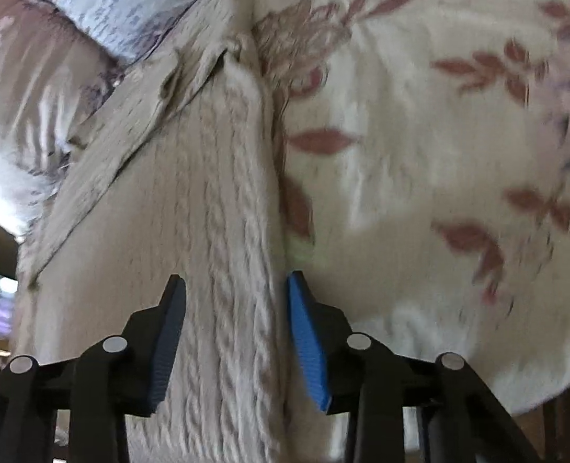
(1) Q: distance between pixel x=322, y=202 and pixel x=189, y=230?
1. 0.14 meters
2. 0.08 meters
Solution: 2
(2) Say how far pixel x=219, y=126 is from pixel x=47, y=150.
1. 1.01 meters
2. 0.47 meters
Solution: 2
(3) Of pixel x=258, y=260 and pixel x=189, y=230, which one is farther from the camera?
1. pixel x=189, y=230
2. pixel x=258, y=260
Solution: 1
